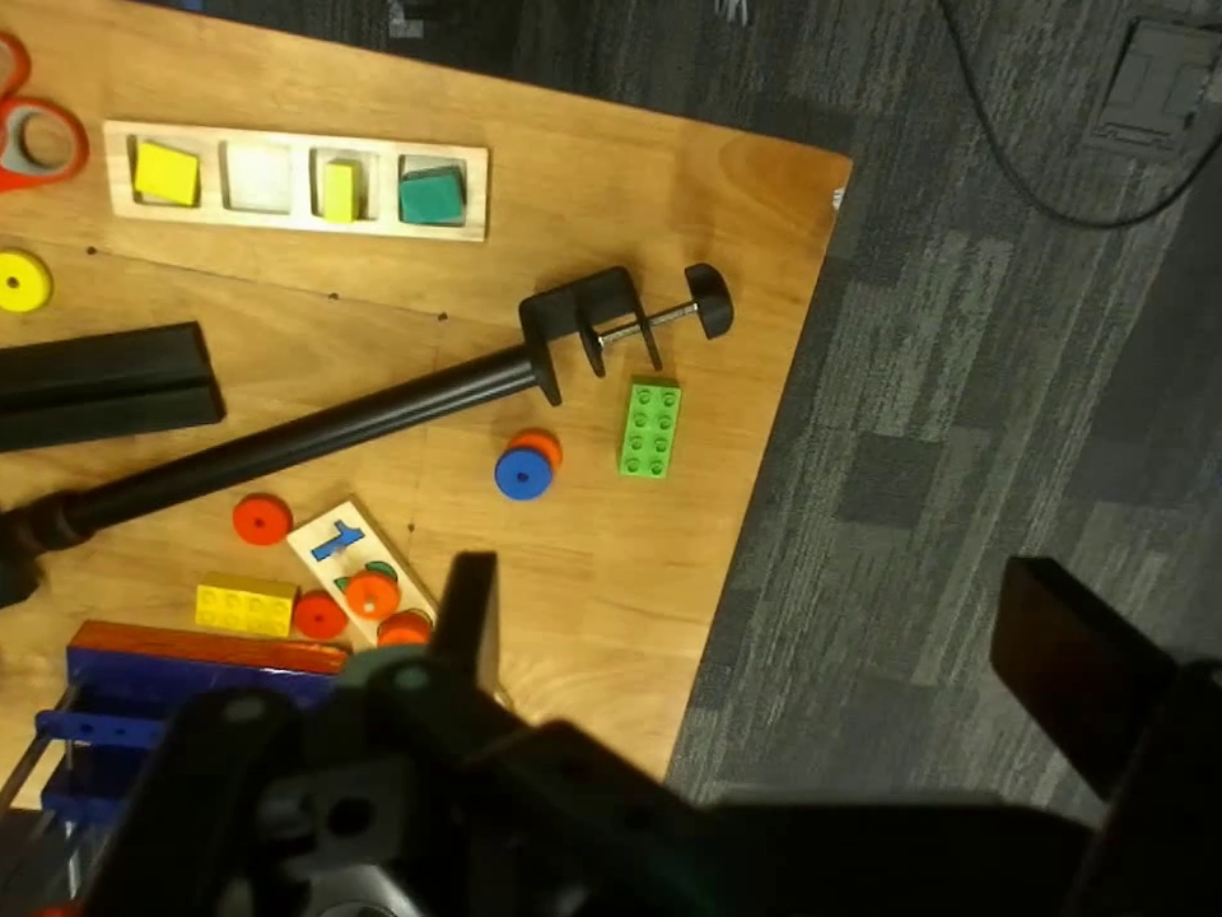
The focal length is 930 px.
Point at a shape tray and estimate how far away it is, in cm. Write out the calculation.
Pixel: (203, 215)
Endpoints: (107, 168), (488, 195)
Size in the image = √((488 - 107)² + (195 - 168)²) = 382 px
True size ≈ 22.1 cm
Depth = focal length × true size / size in the image = 930 × 22.1 / 382 = 53.8 cm
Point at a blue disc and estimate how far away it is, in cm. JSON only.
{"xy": [522, 474], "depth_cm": 61.7}
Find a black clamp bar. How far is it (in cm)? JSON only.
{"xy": [306, 440], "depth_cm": 58.9}
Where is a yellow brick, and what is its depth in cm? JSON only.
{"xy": [245, 606], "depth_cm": 65.0}
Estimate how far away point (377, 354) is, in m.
0.60
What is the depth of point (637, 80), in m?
1.31
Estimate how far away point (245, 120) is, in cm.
53.7
